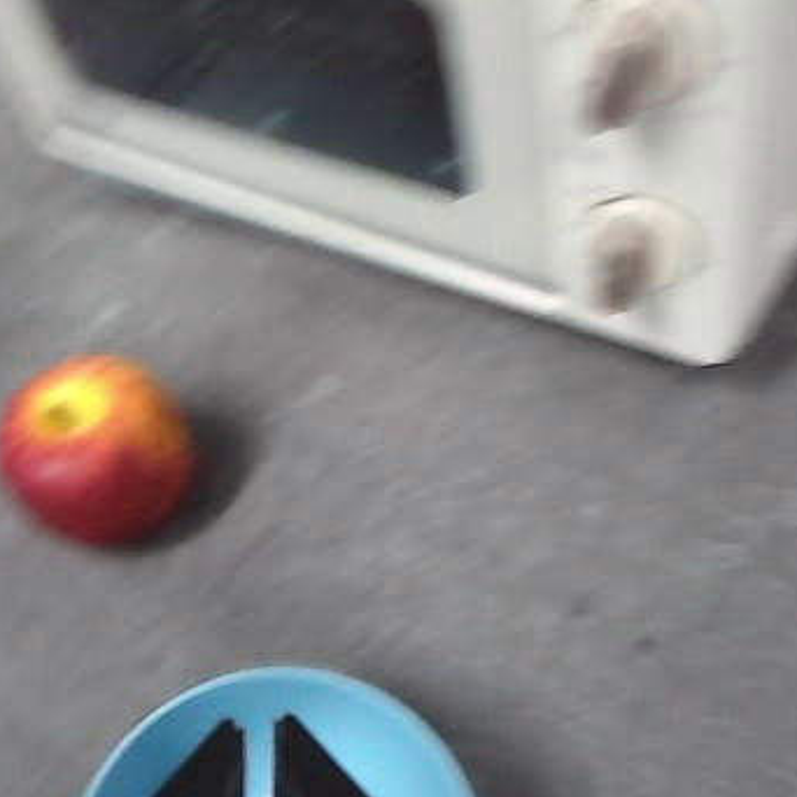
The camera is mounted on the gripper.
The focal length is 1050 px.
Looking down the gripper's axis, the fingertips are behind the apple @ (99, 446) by 267 mm.
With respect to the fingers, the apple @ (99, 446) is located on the left.
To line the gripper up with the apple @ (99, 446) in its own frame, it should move 58 mm to the left and 51 mm down.
